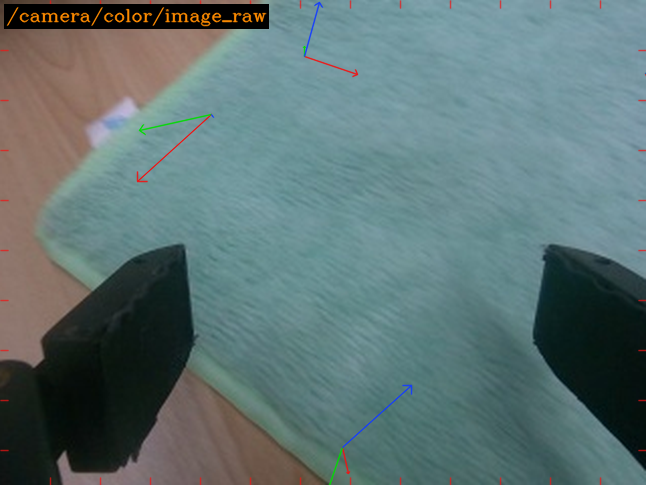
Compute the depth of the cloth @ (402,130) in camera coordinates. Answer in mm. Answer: 154 millimeters.
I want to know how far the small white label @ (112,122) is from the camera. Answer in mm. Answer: 171 millimeters.
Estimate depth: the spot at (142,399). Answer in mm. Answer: 72 millimeters.
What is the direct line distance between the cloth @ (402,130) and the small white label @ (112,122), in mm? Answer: 112 millimeters.
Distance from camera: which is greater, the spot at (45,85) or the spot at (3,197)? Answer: The spot at (45,85).
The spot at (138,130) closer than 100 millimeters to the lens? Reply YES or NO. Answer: NO.
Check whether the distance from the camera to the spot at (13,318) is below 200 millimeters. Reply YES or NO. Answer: YES.
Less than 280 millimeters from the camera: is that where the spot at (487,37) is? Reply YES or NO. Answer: YES.
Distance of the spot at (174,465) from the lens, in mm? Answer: 114 millimeters.
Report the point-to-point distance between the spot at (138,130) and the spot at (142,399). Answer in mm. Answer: 124 millimeters.
